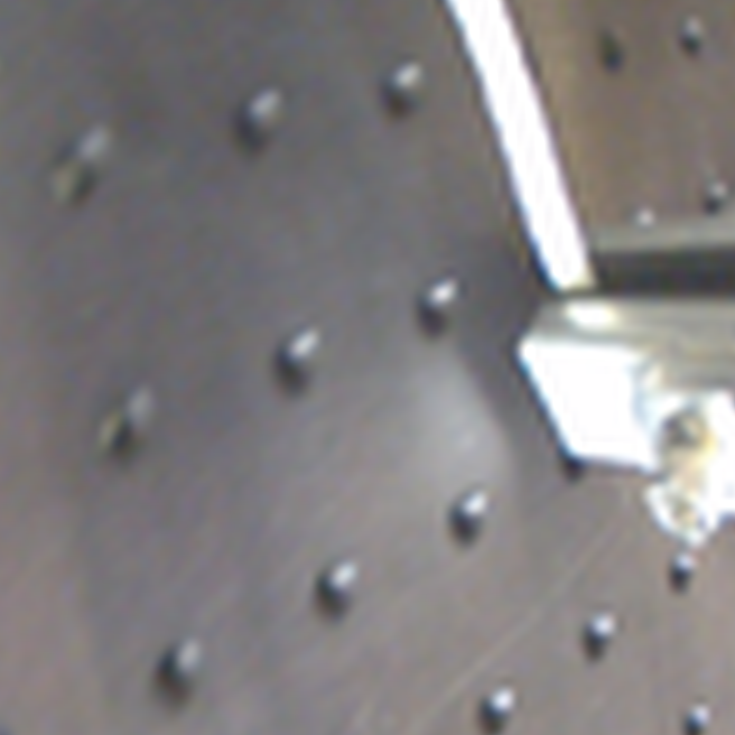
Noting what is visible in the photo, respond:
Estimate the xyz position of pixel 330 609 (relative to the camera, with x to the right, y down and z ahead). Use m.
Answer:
(-0.005, 0.025, 0.135)

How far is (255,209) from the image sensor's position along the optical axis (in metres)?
0.128

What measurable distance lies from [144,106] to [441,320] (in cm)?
5.2

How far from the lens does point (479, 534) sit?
0.493 ft

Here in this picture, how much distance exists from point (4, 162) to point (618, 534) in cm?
11.2

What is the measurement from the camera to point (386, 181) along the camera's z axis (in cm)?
14.0

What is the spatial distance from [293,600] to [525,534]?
0.043 metres

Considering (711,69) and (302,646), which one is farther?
(711,69)

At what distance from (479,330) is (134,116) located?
59mm

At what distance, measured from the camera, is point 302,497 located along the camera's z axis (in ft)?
0.433

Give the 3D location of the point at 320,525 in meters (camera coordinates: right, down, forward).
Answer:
(-0.006, 0.016, 0.134)

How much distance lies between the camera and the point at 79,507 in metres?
0.114

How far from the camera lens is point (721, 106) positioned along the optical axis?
188mm

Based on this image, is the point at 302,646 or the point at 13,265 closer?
the point at 13,265

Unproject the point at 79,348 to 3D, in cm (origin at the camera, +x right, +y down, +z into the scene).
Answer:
(-3.4, -0.2, 11.4)

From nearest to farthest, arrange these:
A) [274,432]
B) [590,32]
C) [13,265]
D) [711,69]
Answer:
1. [13,265]
2. [274,432]
3. [590,32]
4. [711,69]

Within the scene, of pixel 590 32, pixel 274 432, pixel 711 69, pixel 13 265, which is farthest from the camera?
pixel 711 69

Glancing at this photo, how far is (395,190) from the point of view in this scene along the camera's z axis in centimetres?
14.1

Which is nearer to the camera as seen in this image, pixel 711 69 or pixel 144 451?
pixel 144 451

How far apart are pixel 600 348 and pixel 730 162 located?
0.254 feet

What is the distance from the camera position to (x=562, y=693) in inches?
6.33

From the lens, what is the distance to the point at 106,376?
116 mm

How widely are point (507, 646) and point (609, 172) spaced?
64mm
